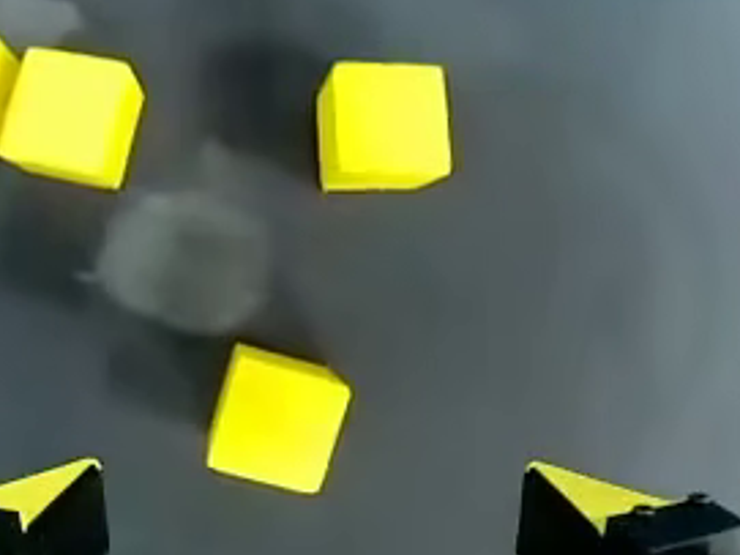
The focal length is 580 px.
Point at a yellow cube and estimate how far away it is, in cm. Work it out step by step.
Pixel: (279, 405)
Edges: (220, 404), (336, 437)
Span in the image = sqrt((336 - 220)^2 + (437 - 404)^2) = 121 px
Real span: about 3.1 cm
Depth = focal length * real span / span in the image = 580 * 3.1 / 121 = 14.9 cm
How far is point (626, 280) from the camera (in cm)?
18.9
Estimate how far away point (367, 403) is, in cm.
17.3
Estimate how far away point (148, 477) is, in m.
0.16
